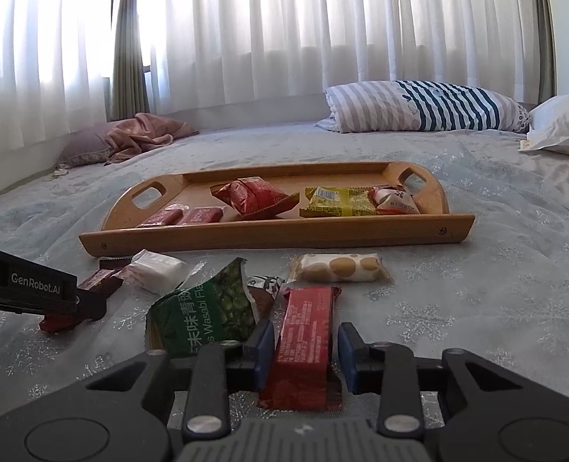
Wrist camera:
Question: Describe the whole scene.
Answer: A black gripper reaches over a bed-like surface with a pale cover, with a red wrapped bar between its fingers. Other snack packets lie around it, and more sit in a tray just behind. Pillows, a bunched-up cloth and pale curtains are in the background.

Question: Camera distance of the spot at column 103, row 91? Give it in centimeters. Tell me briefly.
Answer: 143.9 centimetres or so.

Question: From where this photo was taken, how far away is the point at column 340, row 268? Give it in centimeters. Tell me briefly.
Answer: It's roughly 22.7 centimetres from the lens.

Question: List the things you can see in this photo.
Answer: There are red, green, white and yellow snack packets, a wooden tray, a striped pillow, other bedding, curtains and black gripper parts, one marked GenRobot.AI.

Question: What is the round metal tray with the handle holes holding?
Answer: The tray isn't round metal; it looks like a straight-edged wooden one, and it holds several wrapped snacks.

